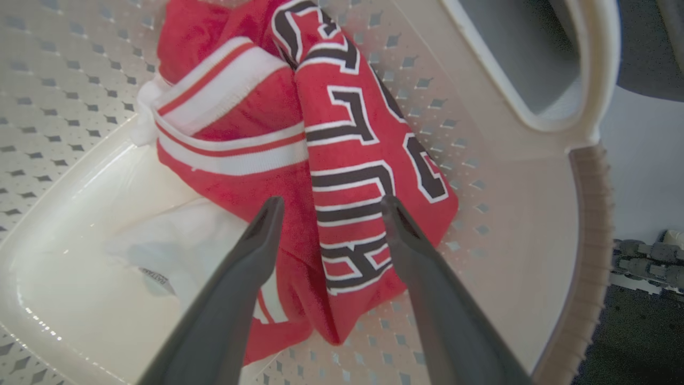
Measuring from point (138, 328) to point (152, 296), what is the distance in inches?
0.97

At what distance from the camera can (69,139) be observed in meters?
0.150

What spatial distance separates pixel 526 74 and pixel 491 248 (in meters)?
0.293

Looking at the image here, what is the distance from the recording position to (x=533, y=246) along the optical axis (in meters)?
0.109

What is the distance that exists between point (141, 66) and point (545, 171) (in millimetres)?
218

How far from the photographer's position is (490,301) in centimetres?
11.5

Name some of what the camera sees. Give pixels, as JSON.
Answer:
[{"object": "lettered red jersey", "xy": [348, 133]}]

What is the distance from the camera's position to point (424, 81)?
0.401 ft

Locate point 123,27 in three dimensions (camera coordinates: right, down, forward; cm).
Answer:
(-11.1, -8.0, 12.6)

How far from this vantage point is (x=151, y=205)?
177 mm

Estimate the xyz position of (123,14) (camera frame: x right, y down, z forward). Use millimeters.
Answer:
(-107, -84, 121)

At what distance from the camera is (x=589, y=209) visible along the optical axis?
0.094 metres

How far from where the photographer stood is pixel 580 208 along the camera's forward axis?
97mm

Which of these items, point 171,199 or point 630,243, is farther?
point 630,243

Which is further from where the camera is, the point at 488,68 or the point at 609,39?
the point at 488,68

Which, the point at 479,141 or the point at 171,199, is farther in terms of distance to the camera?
the point at 171,199

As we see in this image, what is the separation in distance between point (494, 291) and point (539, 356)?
1.10 inches

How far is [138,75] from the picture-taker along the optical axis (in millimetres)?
153
